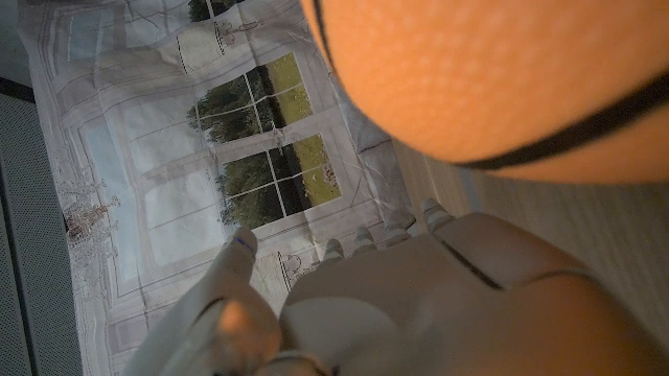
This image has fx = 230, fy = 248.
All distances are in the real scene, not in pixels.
Pixel [438, 192] lies at a distance from pixel [250, 186] of about 37 cm.
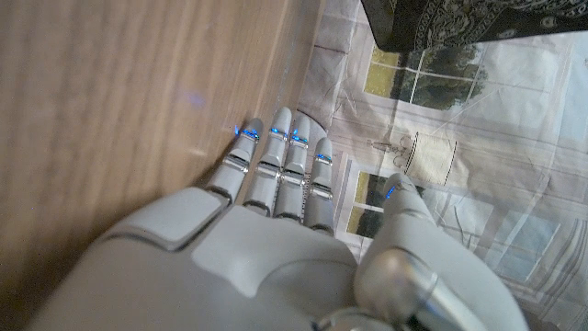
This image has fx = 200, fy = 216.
Pixel [375, 199] lies at a distance from pixel [56, 248] of about 59 cm.
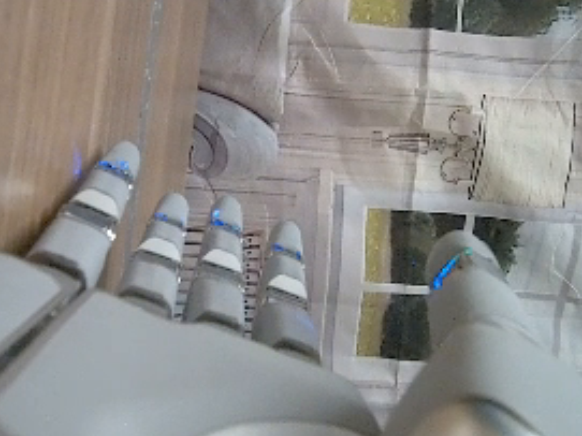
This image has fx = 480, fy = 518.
Pixel [422, 239] lies at a distance from pixel [138, 428] of about 56 cm.
